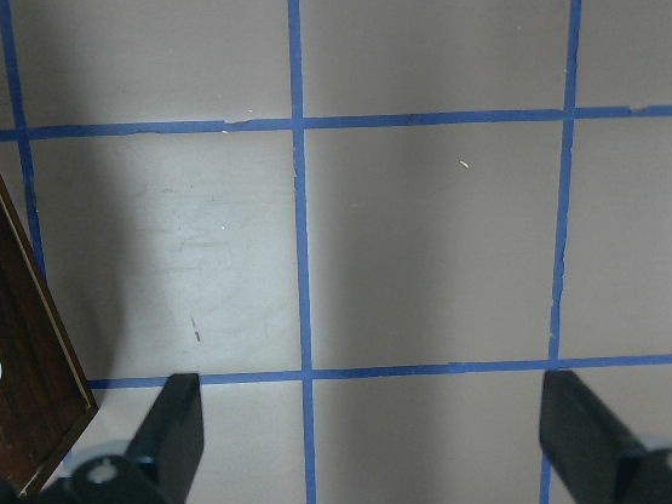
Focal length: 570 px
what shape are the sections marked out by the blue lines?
roughly rectangular
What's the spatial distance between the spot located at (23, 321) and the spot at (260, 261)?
~19.9 centimeters
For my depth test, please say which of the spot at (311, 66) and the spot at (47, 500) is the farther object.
The more distant is the spot at (311, 66).
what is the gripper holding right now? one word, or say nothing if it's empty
nothing
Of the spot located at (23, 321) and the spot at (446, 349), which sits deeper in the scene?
That's the spot at (446, 349).
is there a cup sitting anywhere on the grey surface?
no, there isn't one
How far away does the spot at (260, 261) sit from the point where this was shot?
50.9 centimeters from the camera.
